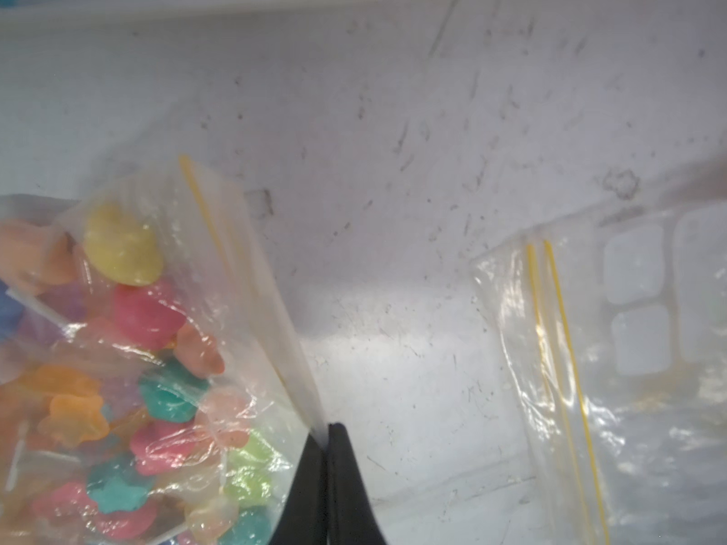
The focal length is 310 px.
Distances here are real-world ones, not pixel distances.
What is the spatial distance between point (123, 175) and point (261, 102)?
0.049 m

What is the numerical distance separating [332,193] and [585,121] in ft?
0.282

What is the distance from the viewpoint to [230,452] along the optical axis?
0.125 meters

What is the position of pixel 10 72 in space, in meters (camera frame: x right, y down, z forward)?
(-0.099, -0.053, 0.075)

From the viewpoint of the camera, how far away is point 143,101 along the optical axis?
8.3cm

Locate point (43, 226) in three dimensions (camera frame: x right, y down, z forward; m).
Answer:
(-0.104, -0.014, 0.088)

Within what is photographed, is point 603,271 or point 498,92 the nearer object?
point 498,92

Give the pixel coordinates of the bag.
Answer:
(232, 264)

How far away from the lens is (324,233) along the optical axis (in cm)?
10.6

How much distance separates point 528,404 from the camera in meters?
0.149

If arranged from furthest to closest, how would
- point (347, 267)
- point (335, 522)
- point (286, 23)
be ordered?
point (347, 267) > point (286, 23) > point (335, 522)

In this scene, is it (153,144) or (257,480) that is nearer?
(153,144)

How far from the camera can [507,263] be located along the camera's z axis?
122 millimetres

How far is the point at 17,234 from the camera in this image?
0.086 m

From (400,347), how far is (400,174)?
64 millimetres

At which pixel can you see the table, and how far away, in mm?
[421, 189], 107 mm

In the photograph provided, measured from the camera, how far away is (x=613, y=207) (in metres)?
0.121

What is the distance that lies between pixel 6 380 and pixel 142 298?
0.060m

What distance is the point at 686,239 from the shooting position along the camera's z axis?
0.131m
